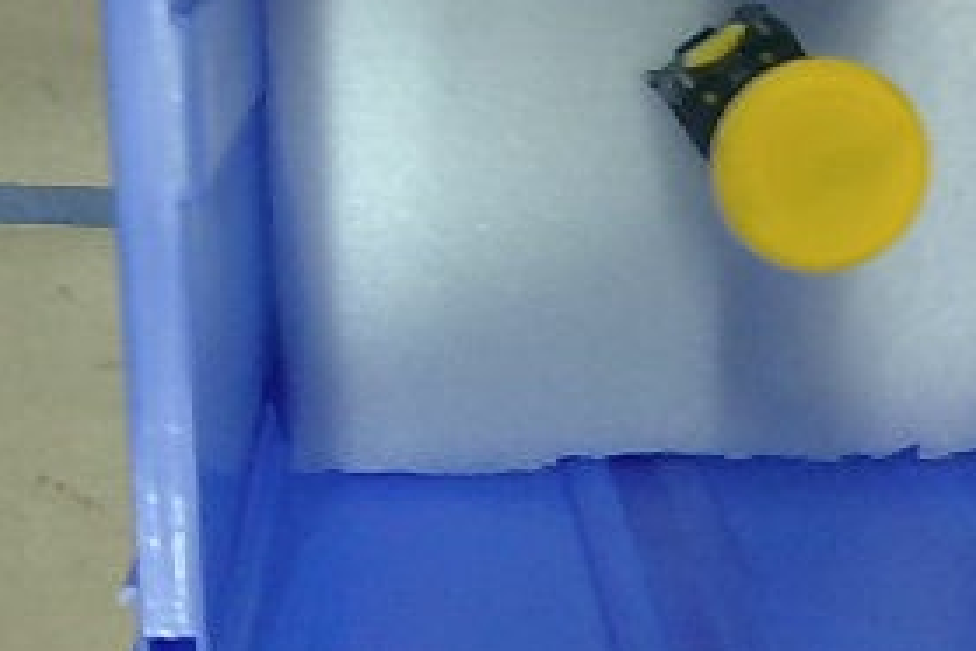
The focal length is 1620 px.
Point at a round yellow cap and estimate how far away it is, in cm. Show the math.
Position in the image: (820, 166)
Edge pixels: (711, 164), (925, 164)
Span in pixels = 925 - 711 = 214 px
Actual span ~ 3.7 cm
Depth = focal length * actual span / span in pixels = 1620 * 3.7 / 214 = 28.0 cm
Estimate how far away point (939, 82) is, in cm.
35.9
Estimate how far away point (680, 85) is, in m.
0.324
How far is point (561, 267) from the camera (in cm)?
36.7
